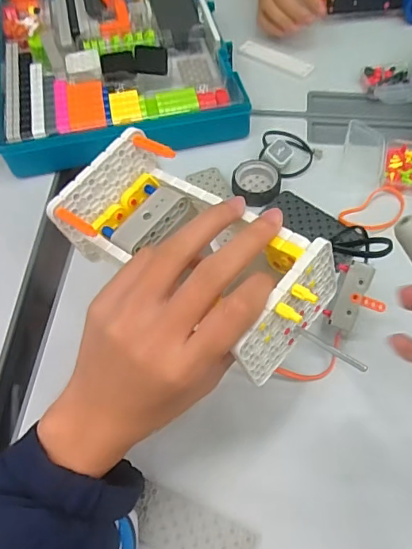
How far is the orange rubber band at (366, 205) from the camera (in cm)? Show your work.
Edges: (345, 225), (399, 189)
True size ~ 6.5 cm
Size in pixels = sqrt((399 - 345)**2 + (225 - 189)**2) = 65 px
Focal length ~ 460 px
Distance = focal length * true size / size in pixels = 460 * 6.5 / 65 = 46.0 cm
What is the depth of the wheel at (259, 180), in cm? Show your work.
Edges: (231, 183), (281, 183)
True size ~ 5.0 cm
Size in pixels = 281 - 231 = 50 px
Distance = focal length * true size / size in pixels = 460 * 5.0 / 50 = 46.0 cm
